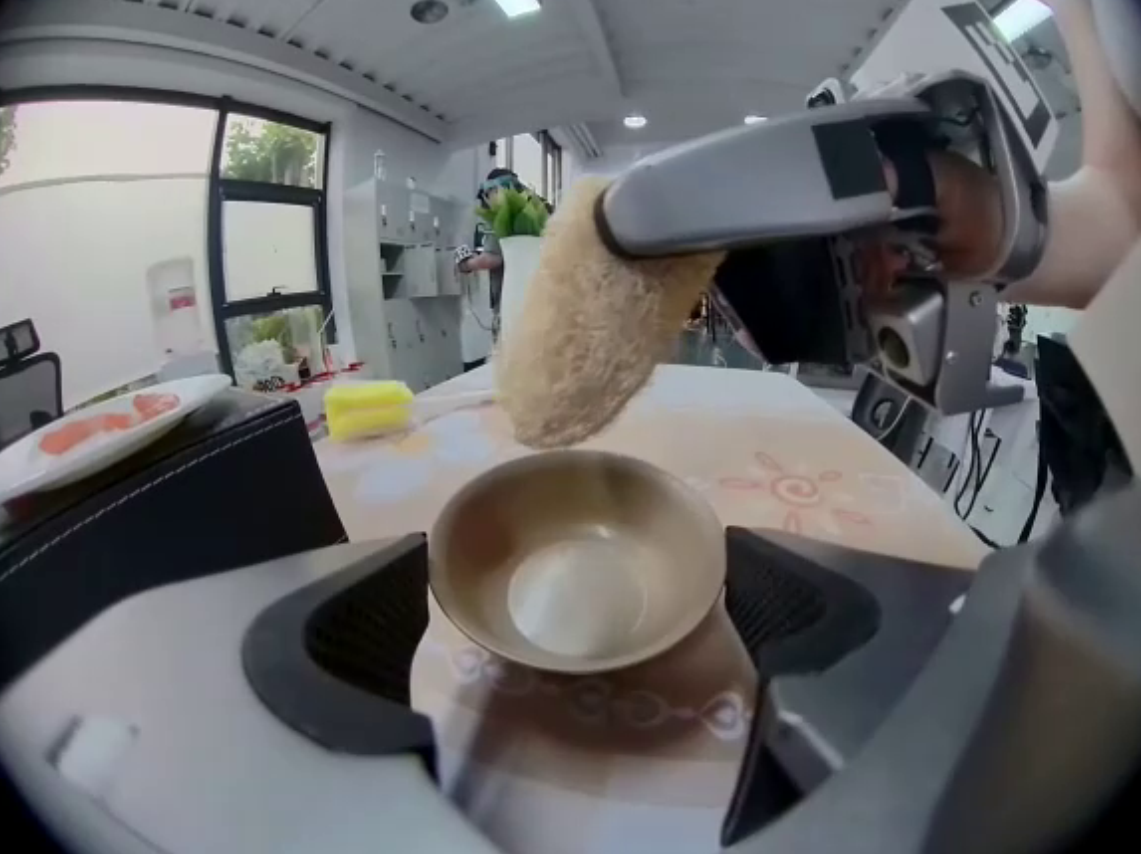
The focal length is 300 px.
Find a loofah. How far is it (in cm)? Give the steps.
Position in the image: (602, 317)
Edge pixels: (527, 291), (656, 363)
Size in pixels = √((656 - 527)² + (363 - 291)²) = 148 px
True size ≈ 5.4 cm
Distance = focal length × true size / size in pixels = 300 × 5.4 / 148 = 10.9 cm
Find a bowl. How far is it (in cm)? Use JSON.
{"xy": [572, 560], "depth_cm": 13.8}
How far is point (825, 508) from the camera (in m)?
0.168
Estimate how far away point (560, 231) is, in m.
0.103
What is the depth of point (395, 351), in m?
2.090
